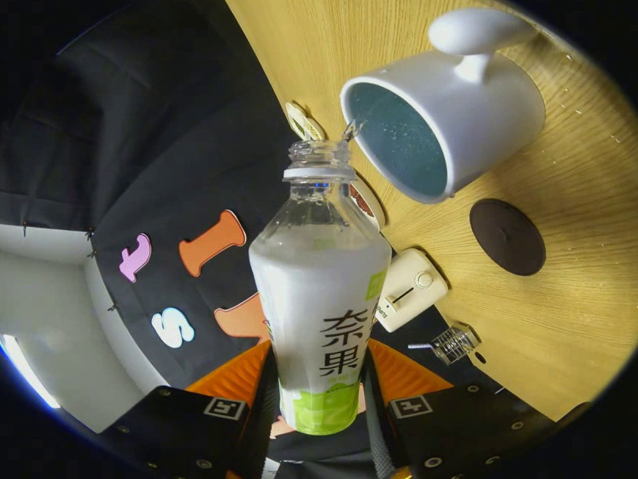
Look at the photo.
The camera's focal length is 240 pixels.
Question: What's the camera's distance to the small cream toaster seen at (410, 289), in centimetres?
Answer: ~39.7 centimetres.

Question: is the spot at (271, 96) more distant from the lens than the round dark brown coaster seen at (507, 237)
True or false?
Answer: True.

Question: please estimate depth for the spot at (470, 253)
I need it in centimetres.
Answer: ~29.9 centimetres.

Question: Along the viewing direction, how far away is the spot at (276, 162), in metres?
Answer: ~0.789 metres.

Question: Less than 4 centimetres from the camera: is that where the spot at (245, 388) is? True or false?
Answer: False.

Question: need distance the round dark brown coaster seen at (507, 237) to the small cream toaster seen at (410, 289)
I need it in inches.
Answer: ~9.0 inches.

